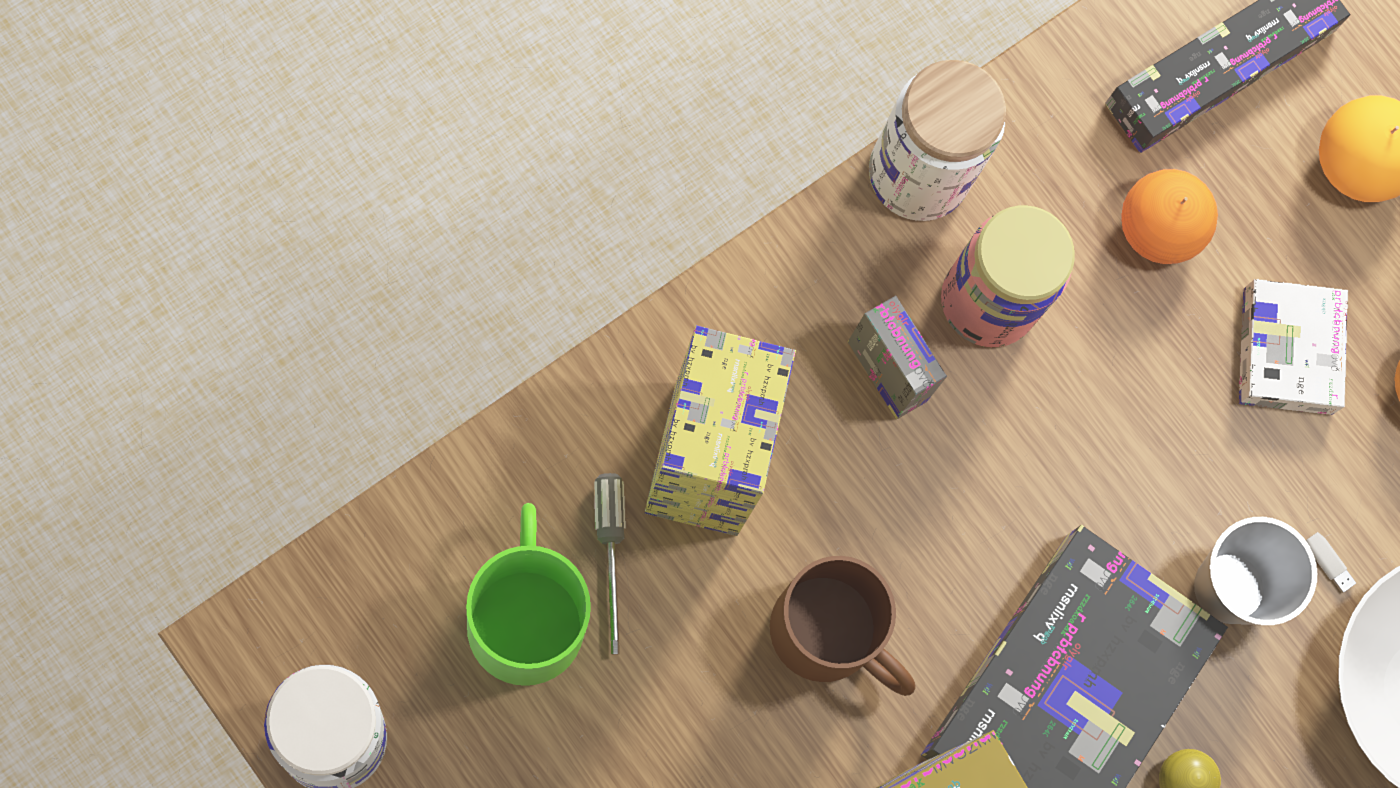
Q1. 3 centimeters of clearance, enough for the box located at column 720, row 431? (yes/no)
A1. No

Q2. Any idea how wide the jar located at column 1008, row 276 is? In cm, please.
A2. 7 centimeters

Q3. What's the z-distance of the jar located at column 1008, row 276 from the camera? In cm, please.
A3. 163 centimeters

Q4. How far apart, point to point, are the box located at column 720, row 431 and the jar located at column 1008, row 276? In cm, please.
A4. 24 centimeters

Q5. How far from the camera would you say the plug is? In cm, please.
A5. 172 centimeters

